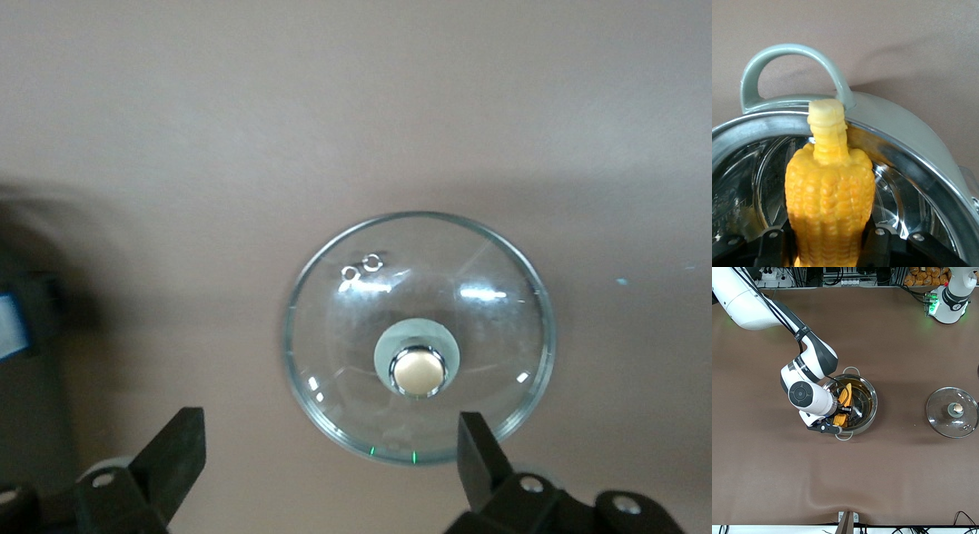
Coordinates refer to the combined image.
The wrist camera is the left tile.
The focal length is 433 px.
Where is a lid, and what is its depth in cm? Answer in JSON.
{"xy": [334, 334], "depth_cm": 39.4}
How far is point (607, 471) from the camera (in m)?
0.409
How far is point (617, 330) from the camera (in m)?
0.379
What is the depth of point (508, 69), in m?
0.339
